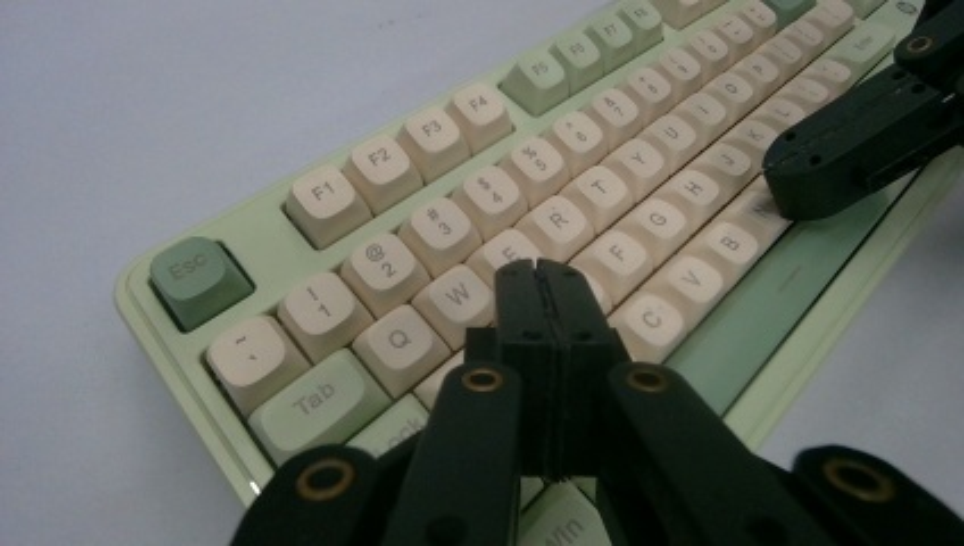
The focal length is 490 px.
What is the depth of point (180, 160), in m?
0.188
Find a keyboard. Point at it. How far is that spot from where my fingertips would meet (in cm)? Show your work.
Where the fingertips would meet: pixel (527, 301), depth ~ 11.2 cm
Keyboard: pixel (576, 162), depth ~ 15.4 cm
Forward = object depth - fingertip depth = 15.4 - 11.2 = 4.2 cm
Right of the fingertips ~ 1.9 cm
Down from the fingertips ~ -4.1 cm
Distance = sqrt(forward**2 + right**2 + down**2) = sqrt(4.2**2 + 1.9**2 + (-4.1)**2) = 6.2 cm
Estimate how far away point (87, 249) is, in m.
0.165
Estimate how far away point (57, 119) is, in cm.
19.7
